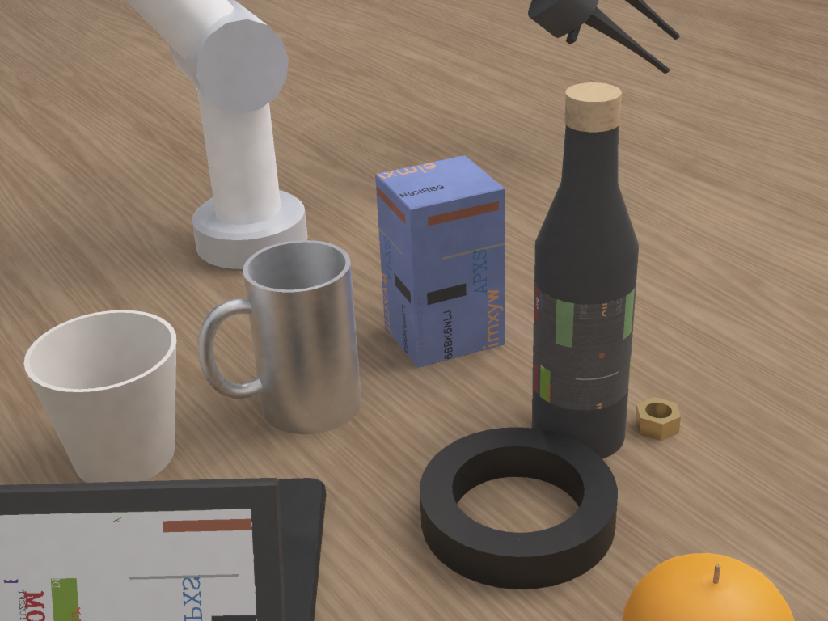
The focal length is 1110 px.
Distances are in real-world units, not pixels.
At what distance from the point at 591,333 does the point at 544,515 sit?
11.1 cm

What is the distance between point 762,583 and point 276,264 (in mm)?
370

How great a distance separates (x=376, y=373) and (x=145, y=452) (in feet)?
0.584

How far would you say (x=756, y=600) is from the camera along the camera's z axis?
496 millimetres

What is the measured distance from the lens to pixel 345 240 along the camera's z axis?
0.964 metres

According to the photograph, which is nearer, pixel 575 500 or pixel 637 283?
pixel 575 500

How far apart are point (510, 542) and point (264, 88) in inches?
16.79

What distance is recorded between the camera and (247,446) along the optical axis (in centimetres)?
72.2

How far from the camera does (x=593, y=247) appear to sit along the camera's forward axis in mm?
621

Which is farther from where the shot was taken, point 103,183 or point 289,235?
point 103,183

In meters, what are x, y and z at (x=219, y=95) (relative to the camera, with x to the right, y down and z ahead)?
(-0.148, -0.163, 0.845)

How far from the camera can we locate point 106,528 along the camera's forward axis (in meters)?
0.386

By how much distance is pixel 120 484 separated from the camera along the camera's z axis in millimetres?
388

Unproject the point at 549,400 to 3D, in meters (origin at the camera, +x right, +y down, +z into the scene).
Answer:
(0.083, 0.055, 0.682)

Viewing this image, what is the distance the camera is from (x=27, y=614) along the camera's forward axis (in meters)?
0.390

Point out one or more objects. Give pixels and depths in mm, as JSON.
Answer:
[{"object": "mug", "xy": [295, 337], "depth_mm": 692}, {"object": "cup", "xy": [116, 414], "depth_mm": 653}]

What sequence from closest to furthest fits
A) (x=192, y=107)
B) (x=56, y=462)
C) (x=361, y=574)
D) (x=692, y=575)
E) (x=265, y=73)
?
(x=692, y=575) < (x=361, y=574) < (x=56, y=462) < (x=265, y=73) < (x=192, y=107)

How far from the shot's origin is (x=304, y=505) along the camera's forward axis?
0.658 meters
